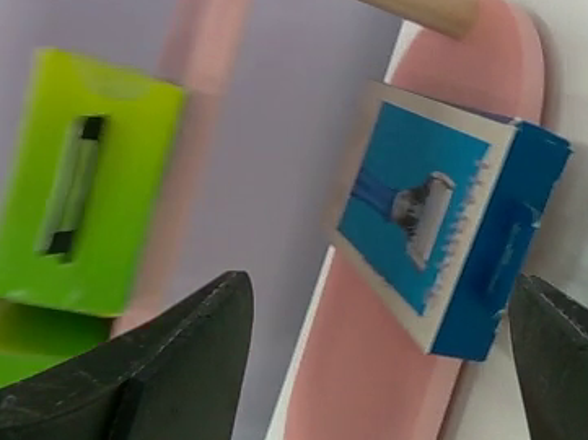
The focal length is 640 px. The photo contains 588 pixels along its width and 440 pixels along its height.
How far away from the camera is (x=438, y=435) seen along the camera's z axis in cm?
37.4

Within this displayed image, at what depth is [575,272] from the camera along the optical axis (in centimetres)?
29.9

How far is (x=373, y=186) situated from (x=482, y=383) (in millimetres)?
131

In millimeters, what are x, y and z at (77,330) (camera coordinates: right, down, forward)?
(-93, 47, 294)

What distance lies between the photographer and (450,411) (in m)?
0.369

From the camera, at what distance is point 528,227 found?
277mm

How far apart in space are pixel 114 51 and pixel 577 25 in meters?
0.366

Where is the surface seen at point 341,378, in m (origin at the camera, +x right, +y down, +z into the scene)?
(0.034, 0.111, 0.452)

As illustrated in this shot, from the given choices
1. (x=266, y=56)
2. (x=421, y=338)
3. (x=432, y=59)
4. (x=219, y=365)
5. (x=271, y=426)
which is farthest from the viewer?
(x=271, y=426)

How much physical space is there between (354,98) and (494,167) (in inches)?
13.57

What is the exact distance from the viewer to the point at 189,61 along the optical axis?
0.928 ft

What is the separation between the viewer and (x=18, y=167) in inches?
9.93

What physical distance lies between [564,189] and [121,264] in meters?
0.217

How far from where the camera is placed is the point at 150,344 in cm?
10.3

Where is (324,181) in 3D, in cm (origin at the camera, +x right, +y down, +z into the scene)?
(3.1, -3.7, 62.2)

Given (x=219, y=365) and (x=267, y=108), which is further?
(x=267, y=108)

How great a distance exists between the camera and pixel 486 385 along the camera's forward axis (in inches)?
13.54

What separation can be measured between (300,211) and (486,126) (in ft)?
1.124

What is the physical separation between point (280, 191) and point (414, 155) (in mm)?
274

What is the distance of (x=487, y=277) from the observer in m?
0.288

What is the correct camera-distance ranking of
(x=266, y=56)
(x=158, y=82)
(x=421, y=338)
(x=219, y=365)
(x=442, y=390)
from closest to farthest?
(x=219, y=365), (x=158, y=82), (x=421, y=338), (x=442, y=390), (x=266, y=56)

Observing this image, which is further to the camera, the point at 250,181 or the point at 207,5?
the point at 250,181

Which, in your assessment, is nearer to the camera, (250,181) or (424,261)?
(424,261)
